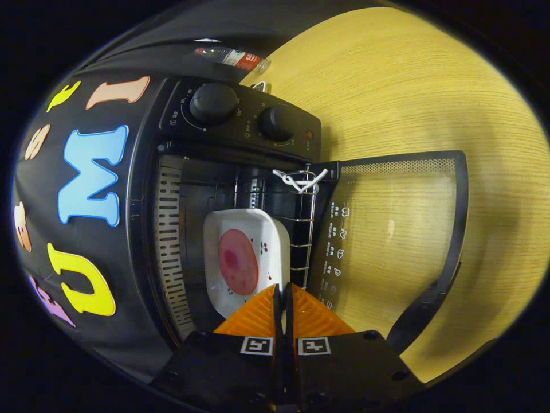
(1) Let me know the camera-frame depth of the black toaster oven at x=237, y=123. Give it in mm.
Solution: 126
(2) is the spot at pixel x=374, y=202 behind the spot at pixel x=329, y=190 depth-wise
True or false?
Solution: false
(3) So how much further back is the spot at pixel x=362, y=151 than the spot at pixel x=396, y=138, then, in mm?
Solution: 26
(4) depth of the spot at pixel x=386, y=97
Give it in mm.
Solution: 125
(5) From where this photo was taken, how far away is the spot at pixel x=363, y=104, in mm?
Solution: 146
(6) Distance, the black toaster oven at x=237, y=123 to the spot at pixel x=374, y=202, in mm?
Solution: 130
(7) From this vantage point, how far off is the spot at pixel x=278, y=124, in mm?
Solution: 133
